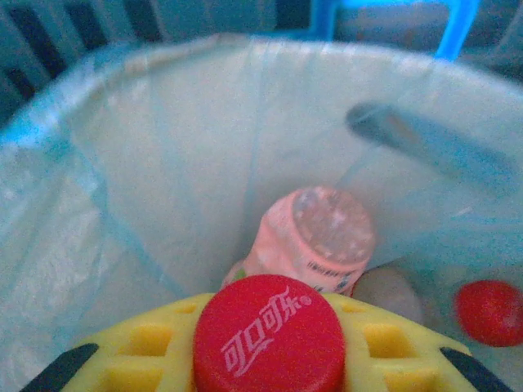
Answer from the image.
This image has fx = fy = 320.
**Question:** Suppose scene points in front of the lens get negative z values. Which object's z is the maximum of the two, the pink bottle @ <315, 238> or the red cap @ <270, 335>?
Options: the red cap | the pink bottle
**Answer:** the red cap

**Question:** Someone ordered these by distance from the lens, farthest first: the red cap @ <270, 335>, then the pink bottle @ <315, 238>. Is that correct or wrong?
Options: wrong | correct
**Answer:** wrong

